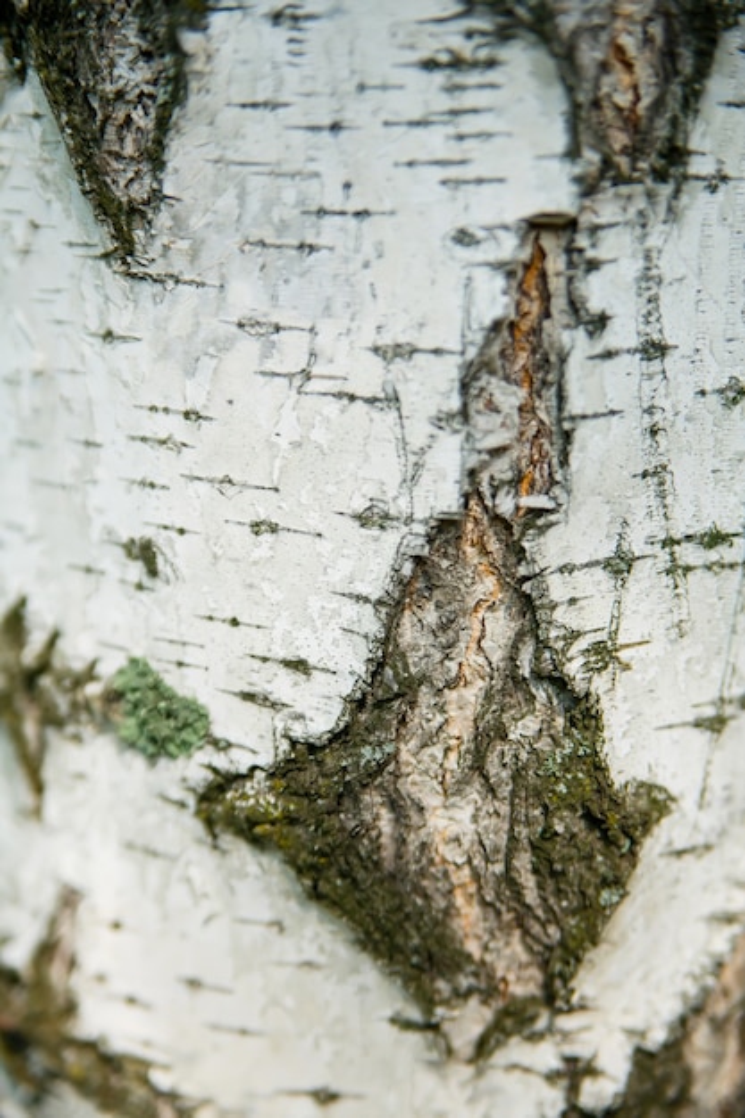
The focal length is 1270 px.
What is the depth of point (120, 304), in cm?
27.3
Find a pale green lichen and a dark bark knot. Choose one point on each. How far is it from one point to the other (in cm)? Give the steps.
Pale green lichen: at (156, 713), depth ≈ 28.2 cm
Dark bark knot: at (458, 802), depth ≈ 27.4 cm
Gap across the image ≈ 6.9 cm
Depth gap = 28.2 - 27.4 = 0.8 cm
Total distance = √(gap across the image² + depth gap²) = √(6.9² + 0.8²) = 6.9 cm
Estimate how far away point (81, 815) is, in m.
0.289
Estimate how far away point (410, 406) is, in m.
0.256
